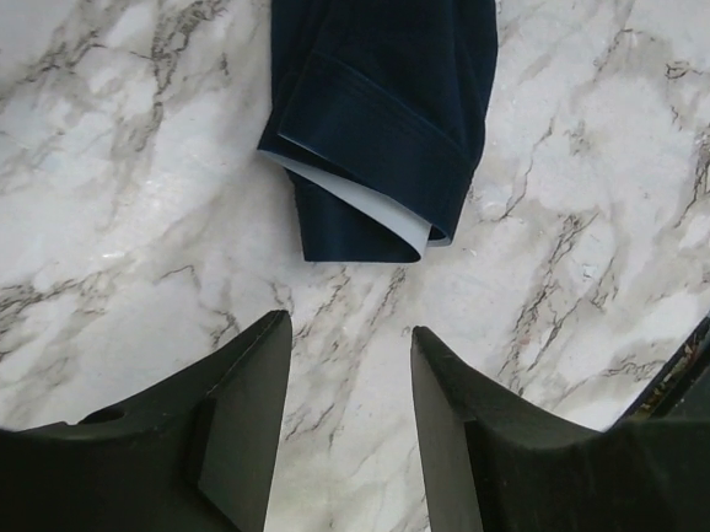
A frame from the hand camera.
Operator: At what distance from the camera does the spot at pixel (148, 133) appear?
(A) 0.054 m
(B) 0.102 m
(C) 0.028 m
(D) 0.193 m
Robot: D
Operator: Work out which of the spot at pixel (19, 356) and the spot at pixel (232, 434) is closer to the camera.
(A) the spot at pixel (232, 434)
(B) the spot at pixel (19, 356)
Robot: A
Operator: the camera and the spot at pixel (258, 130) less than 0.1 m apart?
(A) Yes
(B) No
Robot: B
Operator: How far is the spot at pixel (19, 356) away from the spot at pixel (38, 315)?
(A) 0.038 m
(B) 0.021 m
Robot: B
